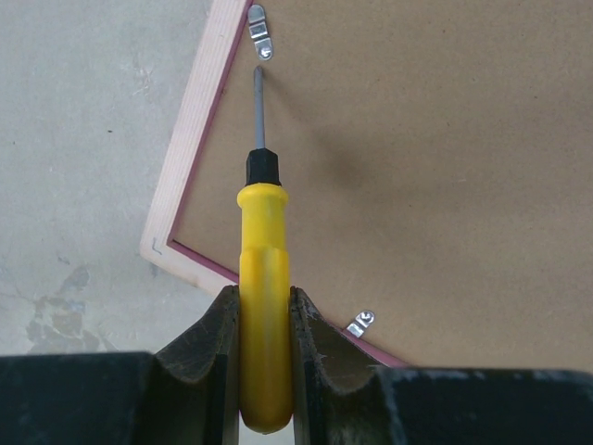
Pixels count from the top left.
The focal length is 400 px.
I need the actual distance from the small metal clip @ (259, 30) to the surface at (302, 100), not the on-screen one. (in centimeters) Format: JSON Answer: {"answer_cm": 3.8}
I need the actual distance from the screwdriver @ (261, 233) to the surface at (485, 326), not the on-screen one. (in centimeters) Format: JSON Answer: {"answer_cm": 13.3}
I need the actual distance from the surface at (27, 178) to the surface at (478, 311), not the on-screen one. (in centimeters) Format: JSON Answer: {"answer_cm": 27.8}
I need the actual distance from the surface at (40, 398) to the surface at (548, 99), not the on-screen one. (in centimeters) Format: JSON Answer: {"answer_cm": 19.1}
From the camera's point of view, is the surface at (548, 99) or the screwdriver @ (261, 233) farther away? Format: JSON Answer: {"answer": "surface at (548, 99)"}
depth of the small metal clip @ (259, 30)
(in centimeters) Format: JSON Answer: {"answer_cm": 18.6}
